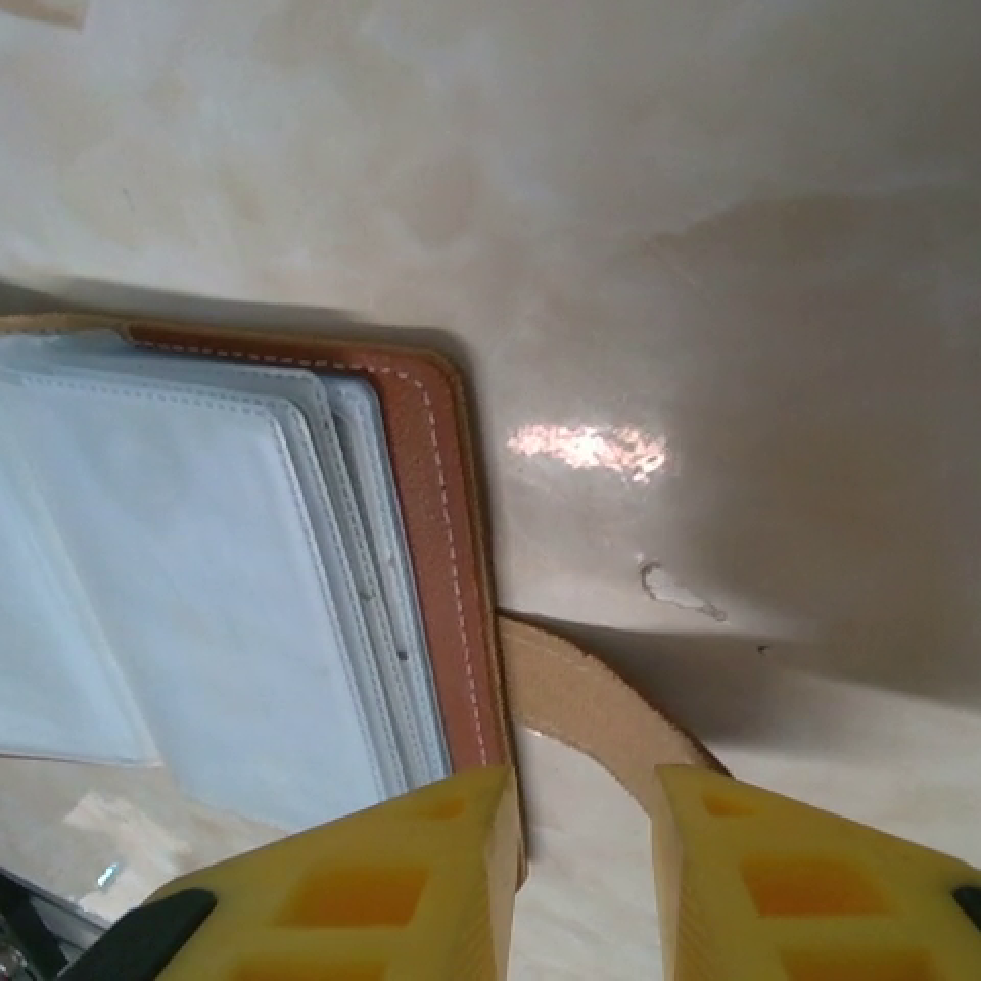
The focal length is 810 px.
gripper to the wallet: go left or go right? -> left
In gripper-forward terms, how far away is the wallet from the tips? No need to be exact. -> 4 cm
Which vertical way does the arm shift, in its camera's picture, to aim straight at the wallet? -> up
